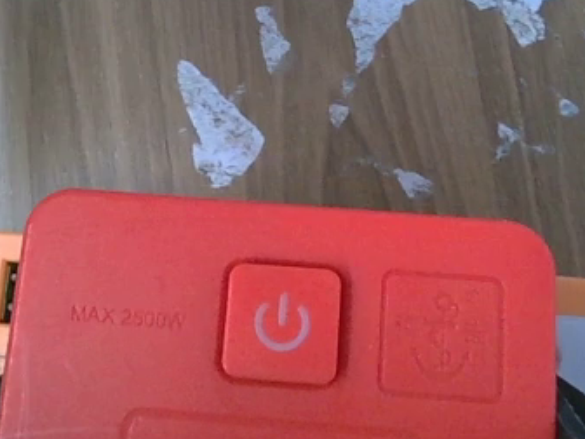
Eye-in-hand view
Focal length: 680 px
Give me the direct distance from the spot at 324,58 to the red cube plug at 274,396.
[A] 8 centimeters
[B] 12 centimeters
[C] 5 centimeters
[B] 12 centimeters
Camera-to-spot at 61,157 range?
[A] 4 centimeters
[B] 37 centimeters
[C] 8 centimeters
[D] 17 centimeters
[D] 17 centimeters
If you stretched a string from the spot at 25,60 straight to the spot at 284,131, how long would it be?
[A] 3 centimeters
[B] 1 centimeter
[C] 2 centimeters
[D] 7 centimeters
[D] 7 centimeters
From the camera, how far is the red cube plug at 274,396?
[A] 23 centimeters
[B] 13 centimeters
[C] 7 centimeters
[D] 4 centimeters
[C] 7 centimeters
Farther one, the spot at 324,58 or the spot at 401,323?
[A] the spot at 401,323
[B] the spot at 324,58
[B] the spot at 324,58
